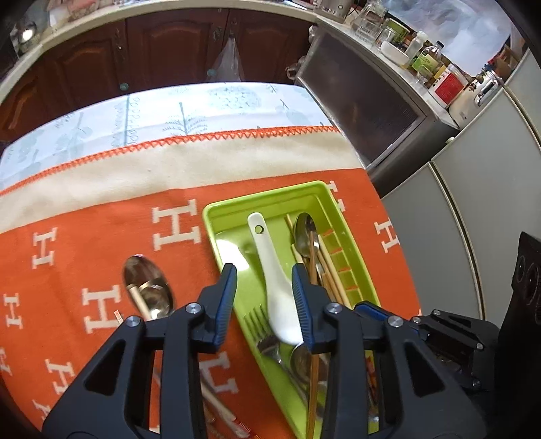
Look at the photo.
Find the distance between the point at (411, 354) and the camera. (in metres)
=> Around 0.047 m.
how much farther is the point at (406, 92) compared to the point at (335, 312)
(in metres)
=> Something like 0.325 m.
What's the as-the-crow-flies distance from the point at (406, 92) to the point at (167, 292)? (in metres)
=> Just about 0.657 m.
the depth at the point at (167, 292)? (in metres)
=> The camera is 0.150 m from the point at (167, 292).
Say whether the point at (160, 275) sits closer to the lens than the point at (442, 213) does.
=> yes
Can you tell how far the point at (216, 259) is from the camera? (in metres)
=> Roughly 0.139 m.
